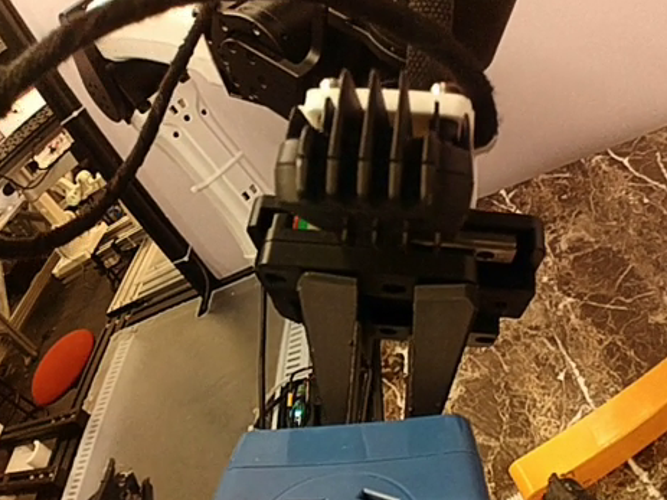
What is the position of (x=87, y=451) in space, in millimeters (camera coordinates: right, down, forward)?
(-375, 300, 641)

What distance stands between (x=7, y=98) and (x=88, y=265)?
128.5 cm

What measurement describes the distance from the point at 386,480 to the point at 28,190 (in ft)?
2.831

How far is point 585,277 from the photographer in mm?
461

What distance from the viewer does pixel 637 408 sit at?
0.955ft

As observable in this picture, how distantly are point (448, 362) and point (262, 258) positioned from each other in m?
0.067

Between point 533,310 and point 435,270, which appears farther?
point 533,310

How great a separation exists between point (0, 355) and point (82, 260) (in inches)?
97.65

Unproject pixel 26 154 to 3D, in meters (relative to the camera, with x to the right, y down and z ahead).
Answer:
(-0.502, -0.156, 0.693)

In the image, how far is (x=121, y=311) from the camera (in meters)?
0.927

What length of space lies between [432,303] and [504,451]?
295 millimetres

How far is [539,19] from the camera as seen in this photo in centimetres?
53.2

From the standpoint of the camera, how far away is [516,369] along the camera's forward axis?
1.397 feet

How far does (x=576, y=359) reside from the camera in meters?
0.399

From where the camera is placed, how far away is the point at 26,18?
1.782 feet

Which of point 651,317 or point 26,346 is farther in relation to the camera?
point 26,346

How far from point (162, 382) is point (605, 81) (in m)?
0.754

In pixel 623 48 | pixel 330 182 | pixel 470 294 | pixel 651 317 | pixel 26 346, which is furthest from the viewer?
pixel 26 346

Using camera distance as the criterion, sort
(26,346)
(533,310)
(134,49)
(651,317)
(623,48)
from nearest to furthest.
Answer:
(134,49)
(651,317)
(533,310)
(623,48)
(26,346)

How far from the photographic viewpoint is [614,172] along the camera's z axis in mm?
550

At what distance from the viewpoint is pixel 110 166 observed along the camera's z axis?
0.662 m

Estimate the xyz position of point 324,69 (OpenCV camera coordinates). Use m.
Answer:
(-0.004, -0.080, 0.210)

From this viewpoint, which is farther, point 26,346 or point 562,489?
point 26,346
